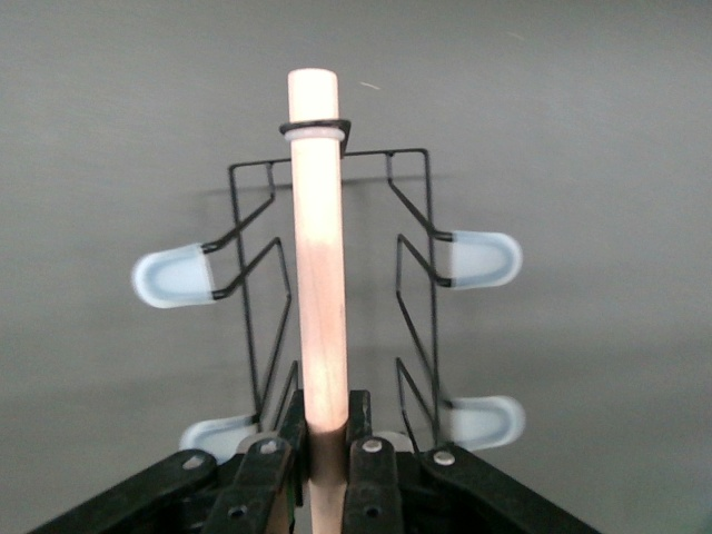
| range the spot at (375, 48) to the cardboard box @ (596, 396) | Not in view |
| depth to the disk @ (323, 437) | No disk in this image |
